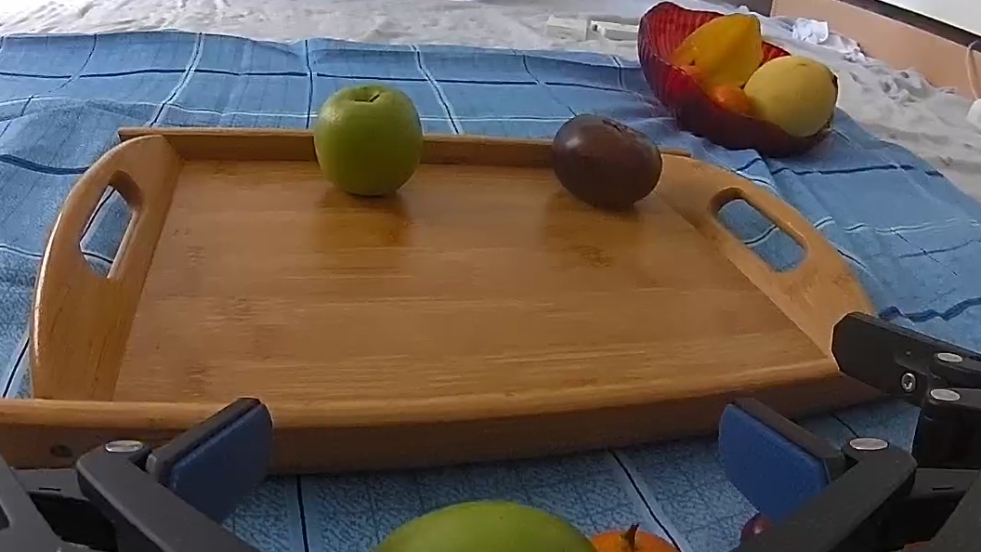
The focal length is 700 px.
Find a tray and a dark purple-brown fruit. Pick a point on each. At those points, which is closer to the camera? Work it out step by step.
Tray: pixel (475, 313), depth ≈ 29.1 cm
Dark purple-brown fruit: pixel (604, 162), depth ≈ 39.3 cm
Compare the depths: 29.1 < 39.3
Answer: tray
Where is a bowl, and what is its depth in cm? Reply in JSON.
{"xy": [666, 23], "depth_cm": 68.6}
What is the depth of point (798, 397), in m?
0.25
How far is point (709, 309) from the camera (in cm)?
32.2
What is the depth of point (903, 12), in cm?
132.4
